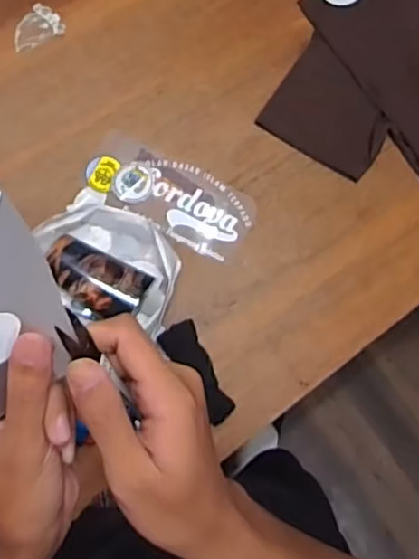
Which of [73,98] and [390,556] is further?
[390,556]

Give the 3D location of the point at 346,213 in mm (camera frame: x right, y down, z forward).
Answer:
(193, -95, 878)

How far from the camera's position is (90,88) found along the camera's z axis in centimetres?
87.7

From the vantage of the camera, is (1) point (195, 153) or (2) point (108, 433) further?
(1) point (195, 153)

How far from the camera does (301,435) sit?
1.621 m

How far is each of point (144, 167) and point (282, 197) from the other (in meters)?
0.202

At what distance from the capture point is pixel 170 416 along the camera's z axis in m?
0.300

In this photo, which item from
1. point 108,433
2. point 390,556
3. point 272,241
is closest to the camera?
point 108,433

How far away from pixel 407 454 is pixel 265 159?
105.3cm

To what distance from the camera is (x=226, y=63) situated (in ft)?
2.957

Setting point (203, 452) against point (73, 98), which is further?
point (73, 98)

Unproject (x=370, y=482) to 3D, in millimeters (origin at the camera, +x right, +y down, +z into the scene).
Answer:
(393, 491, 1622)

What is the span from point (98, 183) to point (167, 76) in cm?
19.8

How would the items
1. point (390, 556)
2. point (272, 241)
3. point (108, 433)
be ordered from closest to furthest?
point (108, 433) < point (272, 241) < point (390, 556)

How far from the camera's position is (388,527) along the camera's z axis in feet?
5.310

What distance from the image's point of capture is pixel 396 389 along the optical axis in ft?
5.409

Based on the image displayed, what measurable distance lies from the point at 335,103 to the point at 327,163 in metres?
0.090

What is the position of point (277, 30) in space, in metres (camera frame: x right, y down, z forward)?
(0.107, -0.388, 0.921)

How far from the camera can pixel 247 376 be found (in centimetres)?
82.8

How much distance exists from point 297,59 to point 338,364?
0.450 metres

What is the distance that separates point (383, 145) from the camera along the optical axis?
2.944 feet

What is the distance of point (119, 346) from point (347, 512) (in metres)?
1.484

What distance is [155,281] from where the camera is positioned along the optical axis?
2.615 feet
